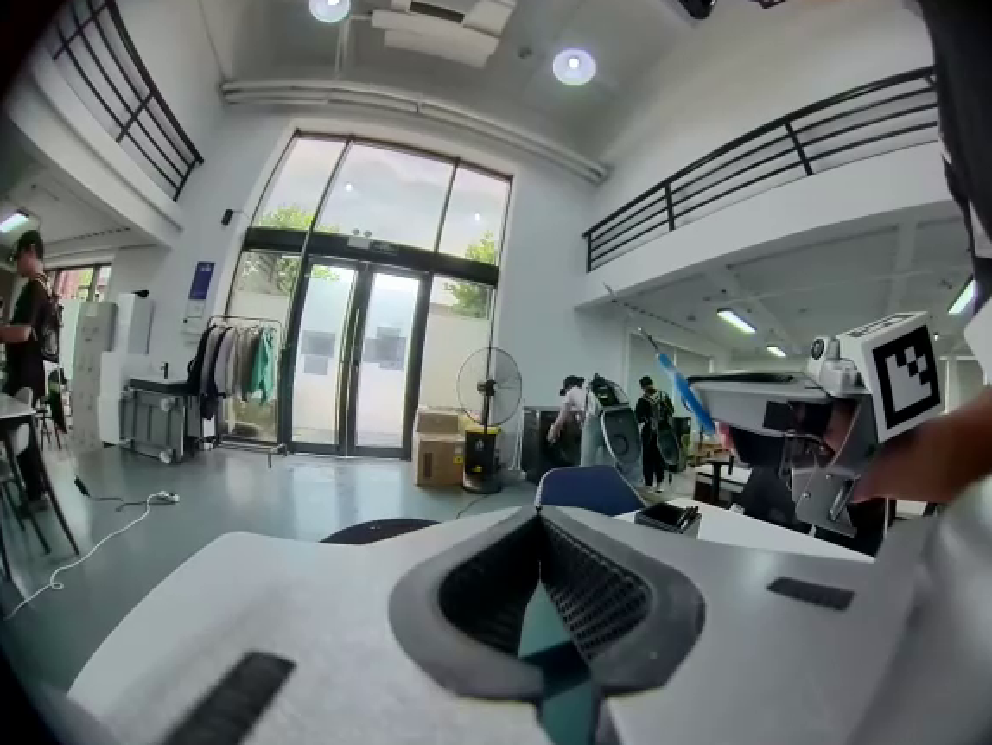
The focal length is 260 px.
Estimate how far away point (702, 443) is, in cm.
517.2
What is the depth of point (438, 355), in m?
3.342
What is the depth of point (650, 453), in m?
3.616
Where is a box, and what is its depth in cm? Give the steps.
Pixel: (438, 453)
Edge pixels: (413, 460), (462, 460)
Size in pixels = 462 - 413 = 49 px
Actual size ~ 49.0 cm
Distance = focal length * actual size / size in pixels = 260 * 49.0 / 49 = 260.0 cm
